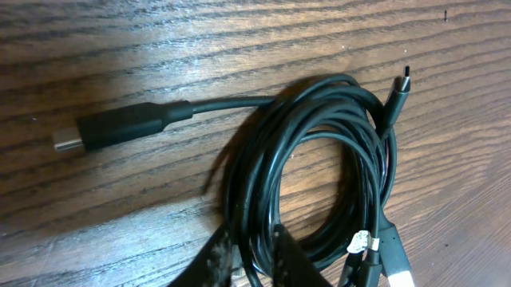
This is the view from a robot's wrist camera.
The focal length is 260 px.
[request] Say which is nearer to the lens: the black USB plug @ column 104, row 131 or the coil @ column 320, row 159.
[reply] black USB plug
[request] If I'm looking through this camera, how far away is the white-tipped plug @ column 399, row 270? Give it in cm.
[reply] 13.2
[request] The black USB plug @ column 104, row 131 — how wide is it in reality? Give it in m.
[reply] 0.011
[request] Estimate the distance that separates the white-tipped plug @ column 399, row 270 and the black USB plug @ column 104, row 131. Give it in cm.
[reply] 14.9
